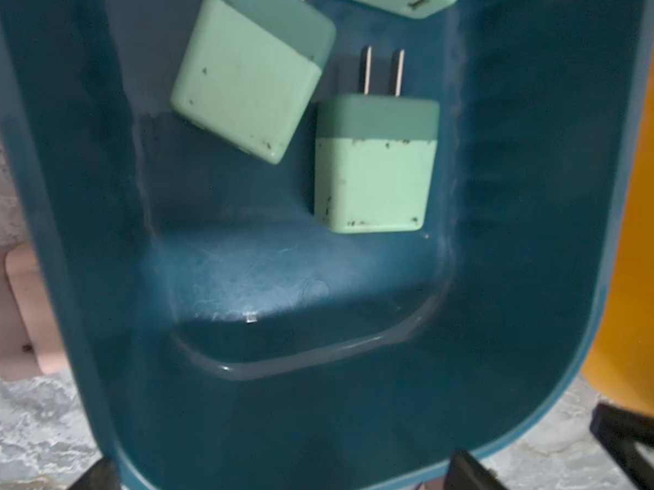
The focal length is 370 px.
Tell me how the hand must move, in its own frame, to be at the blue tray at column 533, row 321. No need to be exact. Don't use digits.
four inches right, zero inches up, two inches forward
